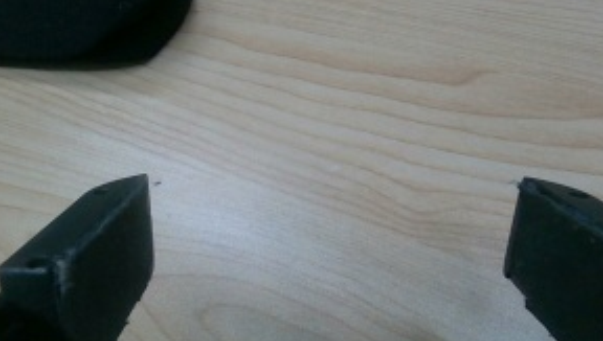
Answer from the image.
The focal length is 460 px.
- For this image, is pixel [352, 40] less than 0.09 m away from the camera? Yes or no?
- no
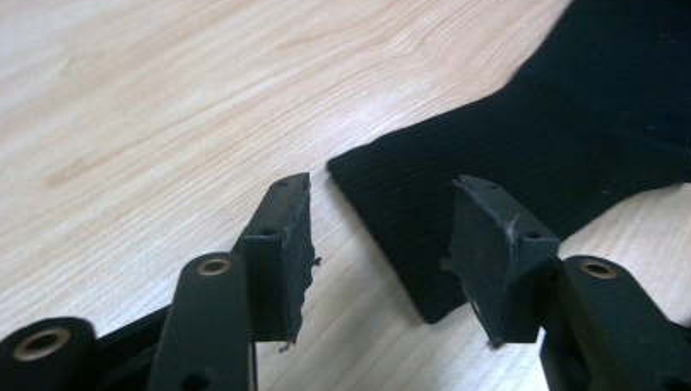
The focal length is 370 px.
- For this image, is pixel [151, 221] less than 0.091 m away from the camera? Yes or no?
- no
